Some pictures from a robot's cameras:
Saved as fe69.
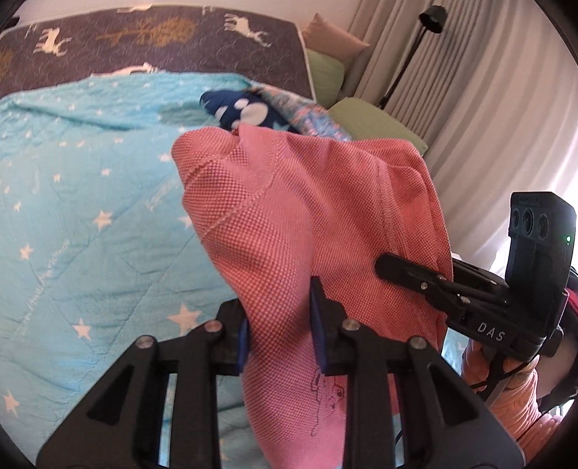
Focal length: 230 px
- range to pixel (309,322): 10.4 centimetres
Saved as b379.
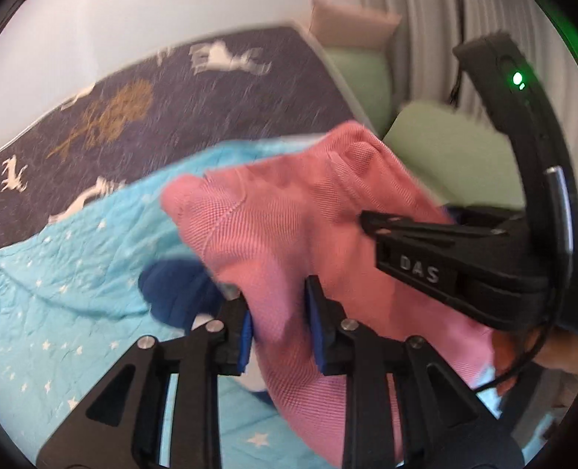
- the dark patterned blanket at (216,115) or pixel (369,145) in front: pixel (369,145)
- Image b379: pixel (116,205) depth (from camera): 39.6 centimetres
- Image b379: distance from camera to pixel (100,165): 44.5 centimetres
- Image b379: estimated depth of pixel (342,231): 15.0 centimetres
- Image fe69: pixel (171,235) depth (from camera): 23.3 centimetres
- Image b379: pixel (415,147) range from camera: 60.3 centimetres
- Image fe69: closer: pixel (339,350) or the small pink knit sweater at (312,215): pixel (339,350)
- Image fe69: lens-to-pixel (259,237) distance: 9.9 centimetres
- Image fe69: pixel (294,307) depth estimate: 9.8 centimetres
